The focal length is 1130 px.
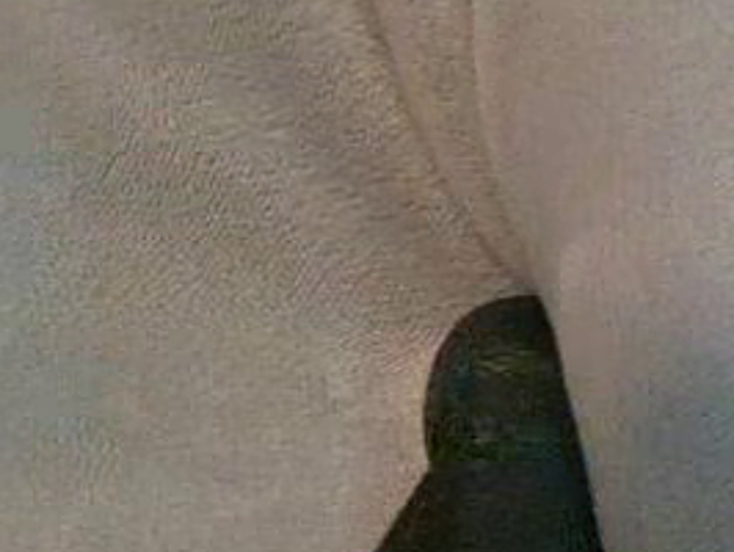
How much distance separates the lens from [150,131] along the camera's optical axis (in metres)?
0.101

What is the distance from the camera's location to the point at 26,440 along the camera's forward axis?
10.4 centimetres

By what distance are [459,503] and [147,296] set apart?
45 millimetres

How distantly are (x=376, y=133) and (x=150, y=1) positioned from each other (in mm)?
22

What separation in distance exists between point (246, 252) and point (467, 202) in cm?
2.0

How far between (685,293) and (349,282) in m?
0.039

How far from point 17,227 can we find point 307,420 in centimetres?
3.0

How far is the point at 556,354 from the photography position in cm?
7.2

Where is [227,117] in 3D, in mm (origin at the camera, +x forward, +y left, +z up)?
(98, 11, 13)

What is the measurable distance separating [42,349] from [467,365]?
1.76 inches

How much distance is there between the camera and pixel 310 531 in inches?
3.90

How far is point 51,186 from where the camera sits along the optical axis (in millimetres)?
103

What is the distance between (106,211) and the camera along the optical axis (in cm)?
10.2

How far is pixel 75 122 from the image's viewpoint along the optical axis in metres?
0.102

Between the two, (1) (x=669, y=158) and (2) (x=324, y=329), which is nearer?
(1) (x=669, y=158)

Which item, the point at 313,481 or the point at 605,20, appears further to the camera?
the point at 313,481

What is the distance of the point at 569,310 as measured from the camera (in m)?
0.071

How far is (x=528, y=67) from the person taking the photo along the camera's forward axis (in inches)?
3.10

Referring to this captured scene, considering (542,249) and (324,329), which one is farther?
(324,329)

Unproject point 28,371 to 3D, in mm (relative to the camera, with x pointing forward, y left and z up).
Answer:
(104, 28, -8)

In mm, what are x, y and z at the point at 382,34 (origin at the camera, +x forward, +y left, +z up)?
(91, -1, 19)
